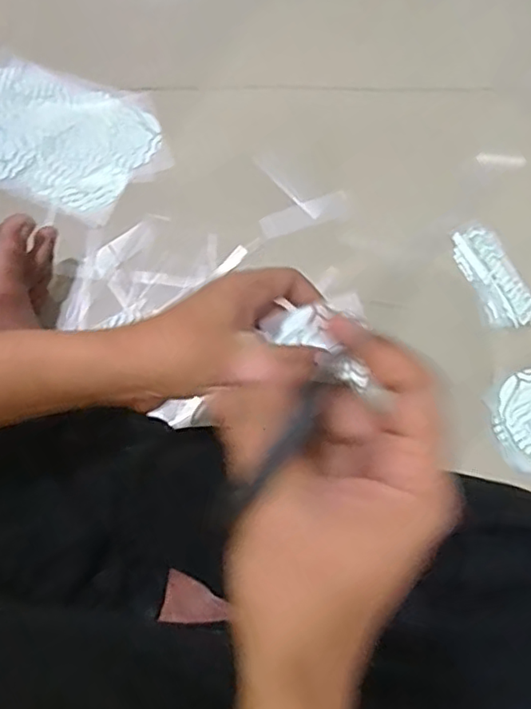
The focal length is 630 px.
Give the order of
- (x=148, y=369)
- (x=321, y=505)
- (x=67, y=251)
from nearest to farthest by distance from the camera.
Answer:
(x=321, y=505), (x=148, y=369), (x=67, y=251)

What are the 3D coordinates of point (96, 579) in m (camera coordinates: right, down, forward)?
(-0.128, 0.167, 0.478)

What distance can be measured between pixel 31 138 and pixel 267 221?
255 mm

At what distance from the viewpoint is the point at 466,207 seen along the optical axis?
0.62m

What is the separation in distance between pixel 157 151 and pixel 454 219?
1.013 feet

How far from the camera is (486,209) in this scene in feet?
2.04

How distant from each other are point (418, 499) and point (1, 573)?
0.35 meters

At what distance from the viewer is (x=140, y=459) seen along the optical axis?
47.7 centimetres

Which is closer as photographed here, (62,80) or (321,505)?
(321,505)

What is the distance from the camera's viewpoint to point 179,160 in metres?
0.63

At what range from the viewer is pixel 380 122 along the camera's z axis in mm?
635

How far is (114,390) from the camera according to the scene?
1.170 ft

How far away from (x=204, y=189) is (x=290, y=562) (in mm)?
469

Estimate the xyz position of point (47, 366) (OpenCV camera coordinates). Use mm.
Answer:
(-118, 6, 336)

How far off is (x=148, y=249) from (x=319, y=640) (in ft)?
1.48

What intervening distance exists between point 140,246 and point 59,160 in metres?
0.12

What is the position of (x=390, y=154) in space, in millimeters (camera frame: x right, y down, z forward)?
(125, -203, 624)

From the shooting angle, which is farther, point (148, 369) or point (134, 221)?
point (134, 221)

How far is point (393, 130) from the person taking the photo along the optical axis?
63.4 cm

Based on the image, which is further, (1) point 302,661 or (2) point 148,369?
(2) point 148,369

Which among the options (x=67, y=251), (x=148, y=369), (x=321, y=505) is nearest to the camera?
(x=321, y=505)

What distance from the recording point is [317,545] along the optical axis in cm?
23.2

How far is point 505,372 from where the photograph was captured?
0.60m
